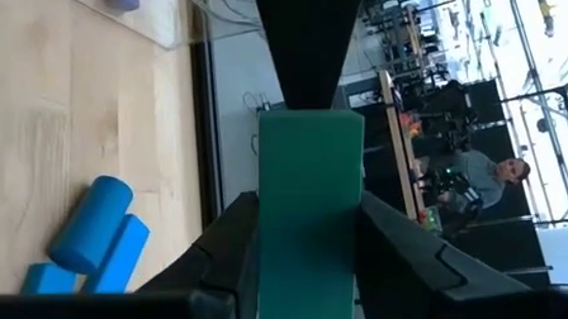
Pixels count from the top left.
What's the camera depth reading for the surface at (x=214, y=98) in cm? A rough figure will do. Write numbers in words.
forty-five centimetres
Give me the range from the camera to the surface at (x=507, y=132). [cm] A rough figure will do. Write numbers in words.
three hundred twenty-four centimetres
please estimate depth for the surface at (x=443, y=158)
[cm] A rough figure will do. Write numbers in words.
two hundred eighty-six centimetres
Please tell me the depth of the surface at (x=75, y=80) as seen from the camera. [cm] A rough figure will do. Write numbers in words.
thirty centimetres
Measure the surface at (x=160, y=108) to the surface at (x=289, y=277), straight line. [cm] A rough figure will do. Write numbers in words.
thirty-two centimetres
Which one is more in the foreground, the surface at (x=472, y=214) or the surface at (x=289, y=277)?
the surface at (x=289, y=277)
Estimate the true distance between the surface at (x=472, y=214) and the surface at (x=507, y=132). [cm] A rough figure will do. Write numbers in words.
seventy-nine centimetres
